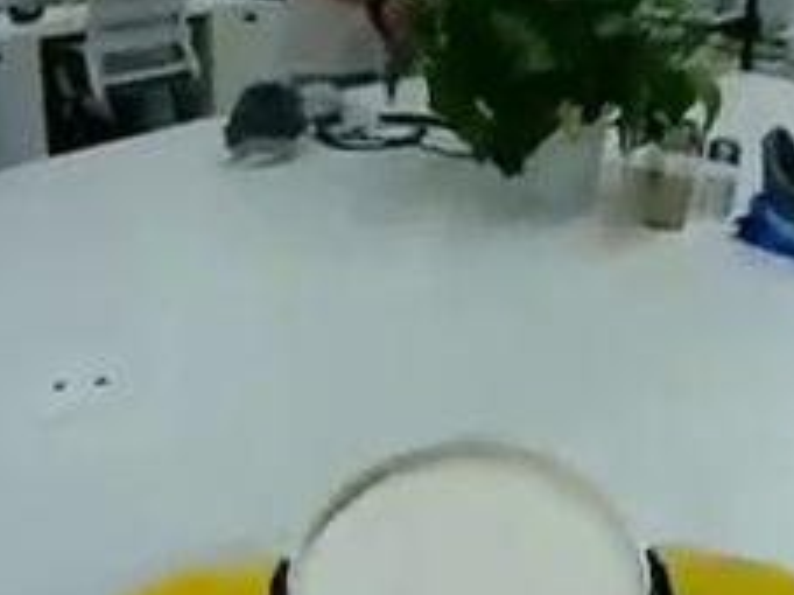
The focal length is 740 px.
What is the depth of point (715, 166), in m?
0.87
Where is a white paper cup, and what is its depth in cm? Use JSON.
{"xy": [466, 589], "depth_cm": 9.5}
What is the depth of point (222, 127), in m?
1.18
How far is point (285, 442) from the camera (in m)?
0.47
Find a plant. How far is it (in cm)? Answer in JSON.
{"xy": [529, 54], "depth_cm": 75.8}
